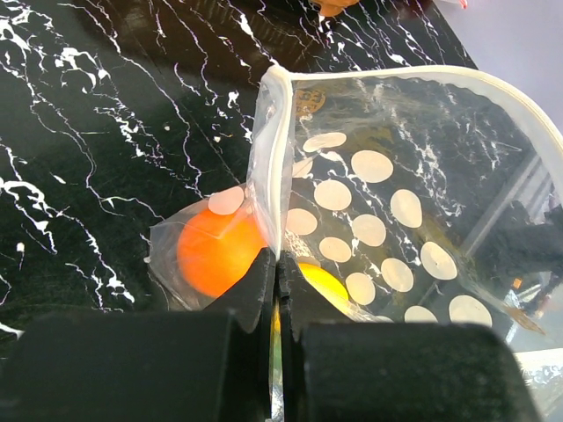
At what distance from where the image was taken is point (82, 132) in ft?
0.96

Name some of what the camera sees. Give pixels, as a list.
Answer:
- zip-top bag (378, 202)

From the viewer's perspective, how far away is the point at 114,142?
0.991 ft

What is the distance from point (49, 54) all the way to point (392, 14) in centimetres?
47.3

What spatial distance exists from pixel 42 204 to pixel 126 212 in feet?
0.20

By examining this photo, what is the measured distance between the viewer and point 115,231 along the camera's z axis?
0.28 metres

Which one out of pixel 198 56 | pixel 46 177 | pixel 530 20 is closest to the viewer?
pixel 46 177

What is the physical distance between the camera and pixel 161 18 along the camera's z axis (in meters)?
0.35

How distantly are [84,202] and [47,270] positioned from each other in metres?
0.06

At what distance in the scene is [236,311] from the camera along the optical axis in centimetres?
8.3

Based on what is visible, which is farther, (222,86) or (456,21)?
(456,21)

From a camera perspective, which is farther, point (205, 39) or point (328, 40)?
point (328, 40)

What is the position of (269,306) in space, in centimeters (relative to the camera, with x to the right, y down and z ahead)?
(-0.4, 2.5, 9.1)

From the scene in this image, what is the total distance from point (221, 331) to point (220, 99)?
35.2 centimetres

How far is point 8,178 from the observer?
261 millimetres

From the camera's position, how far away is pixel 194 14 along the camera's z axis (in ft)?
1.22

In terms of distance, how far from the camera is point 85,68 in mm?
306

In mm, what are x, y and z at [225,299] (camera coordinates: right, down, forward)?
(-15, 23, 92)
